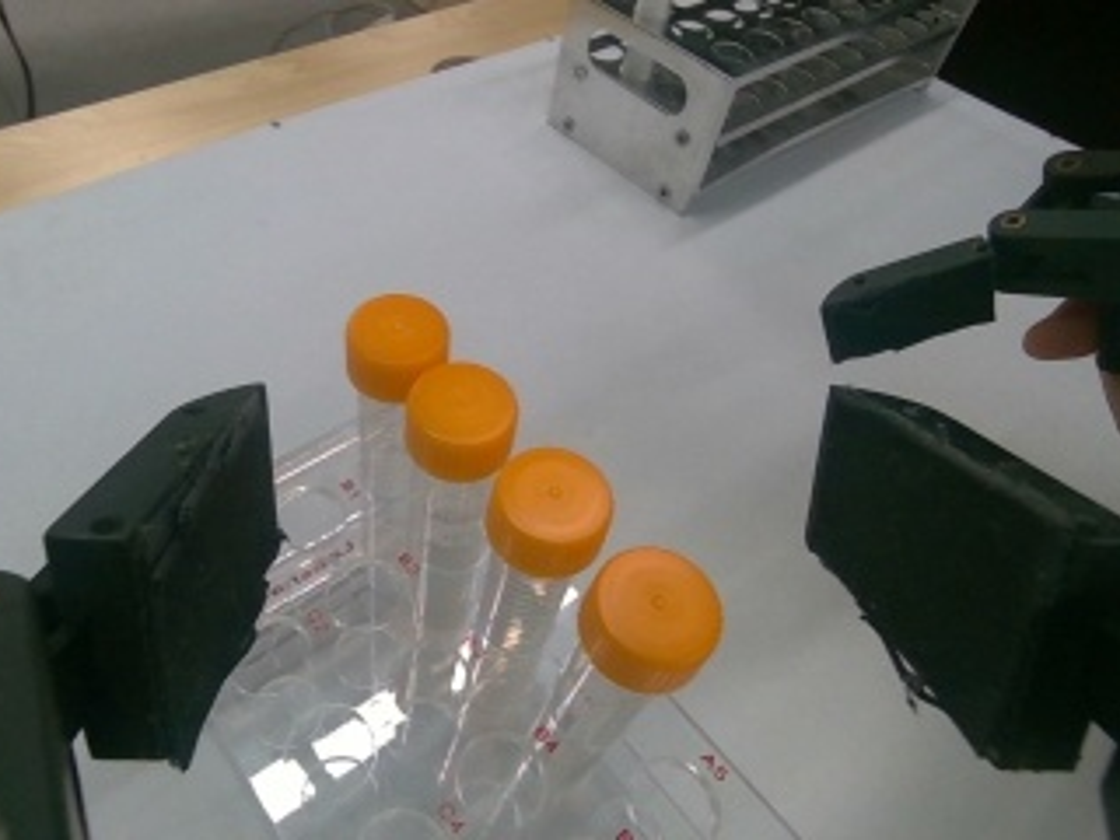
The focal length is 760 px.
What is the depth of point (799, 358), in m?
0.33
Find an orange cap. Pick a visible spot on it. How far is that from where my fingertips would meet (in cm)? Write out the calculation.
Where the fingertips would meet: at (534, 463), depth ≈ 11.2 cm
Orange cap: at (652, 607), depth ≈ 11.6 cm
Ahead = object depth - fingertip depth = 11.6 - 11.2 = 0.4 cm
Right of the fingertips ≈ 1.9 cm
Down from the fingertips ≈ 2.2 cm
Distance = √(ahead² + right² + down²) = √(0.4² + 1.9² + 2.2²) = 2.9 cm
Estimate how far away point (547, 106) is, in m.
0.43
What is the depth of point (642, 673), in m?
0.11
